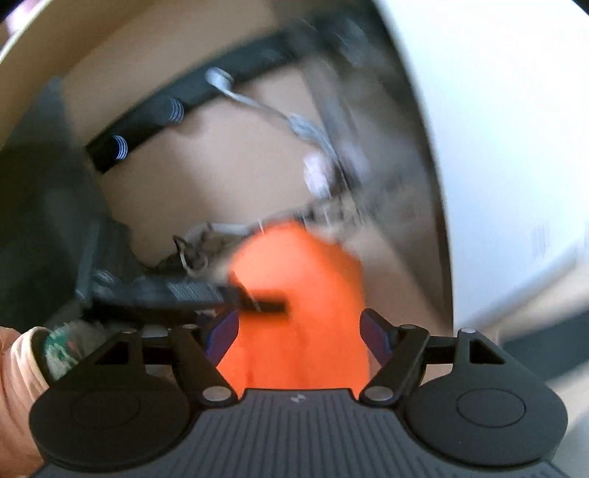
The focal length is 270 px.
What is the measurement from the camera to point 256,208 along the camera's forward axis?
586 mm

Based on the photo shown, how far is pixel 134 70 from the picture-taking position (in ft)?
1.270

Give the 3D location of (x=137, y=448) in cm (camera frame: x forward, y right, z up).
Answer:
(3.4, -2.9, -3.6)

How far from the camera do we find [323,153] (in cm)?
52.0

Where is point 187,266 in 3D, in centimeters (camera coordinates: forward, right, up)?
(54.9, -23.6, -3.1)

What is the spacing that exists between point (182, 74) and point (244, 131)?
18.0 cm

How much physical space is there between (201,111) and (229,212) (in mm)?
226

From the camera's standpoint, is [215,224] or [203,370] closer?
[203,370]

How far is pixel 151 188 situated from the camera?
1.713 ft

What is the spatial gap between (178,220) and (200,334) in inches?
20.84

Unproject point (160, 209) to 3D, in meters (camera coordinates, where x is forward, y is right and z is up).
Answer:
(0.547, -0.304, 0.095)

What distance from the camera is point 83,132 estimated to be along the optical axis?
417 mm

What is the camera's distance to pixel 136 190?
0.517 m

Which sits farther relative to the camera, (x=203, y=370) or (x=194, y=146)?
(x=194, y=146)

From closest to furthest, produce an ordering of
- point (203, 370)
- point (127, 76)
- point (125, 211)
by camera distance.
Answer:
point (203, 370) < point (127, 76) < point (125, 211)

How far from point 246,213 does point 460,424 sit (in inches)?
22.75

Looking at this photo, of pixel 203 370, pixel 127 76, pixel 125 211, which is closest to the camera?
pixel 203 370

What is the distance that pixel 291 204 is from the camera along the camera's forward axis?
0.579 meters

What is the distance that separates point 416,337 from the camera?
87 mm

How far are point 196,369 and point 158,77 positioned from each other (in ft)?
1.842

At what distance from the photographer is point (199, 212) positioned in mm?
568

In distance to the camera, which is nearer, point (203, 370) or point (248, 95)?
point (203, 370)
